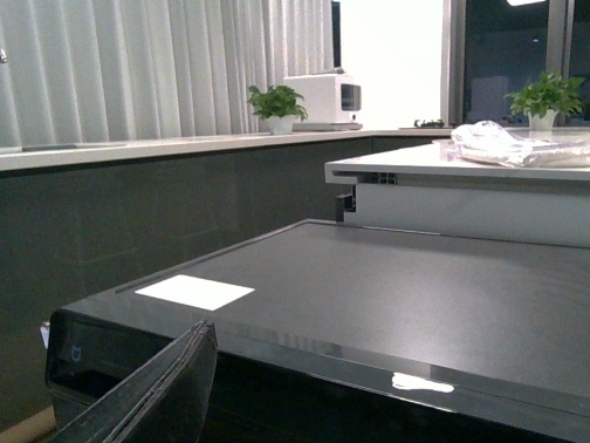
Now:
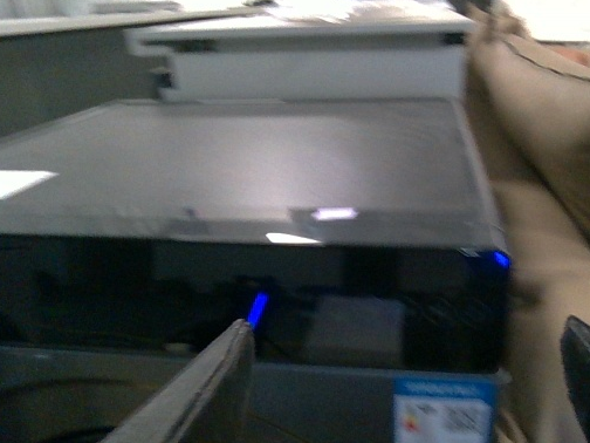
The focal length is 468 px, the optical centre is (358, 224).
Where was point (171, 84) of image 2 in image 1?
[355, 209]
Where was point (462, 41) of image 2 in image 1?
out of view
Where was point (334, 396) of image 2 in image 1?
out of view
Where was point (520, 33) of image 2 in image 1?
out of view
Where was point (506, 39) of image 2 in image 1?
out of view
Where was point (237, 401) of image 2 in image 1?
on the gripper
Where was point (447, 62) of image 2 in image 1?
out of view
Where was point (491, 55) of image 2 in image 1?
out of view
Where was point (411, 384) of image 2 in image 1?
out of view
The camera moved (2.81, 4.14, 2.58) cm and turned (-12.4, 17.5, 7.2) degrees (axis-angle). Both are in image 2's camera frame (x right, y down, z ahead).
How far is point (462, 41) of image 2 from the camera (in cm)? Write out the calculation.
In image 1: out of view, so can't triangulate
Depth ~ 72.3 cm
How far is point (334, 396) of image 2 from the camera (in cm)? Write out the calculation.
In image 1: out of view, so can't triangulate
Depth ~ 31.7 cm
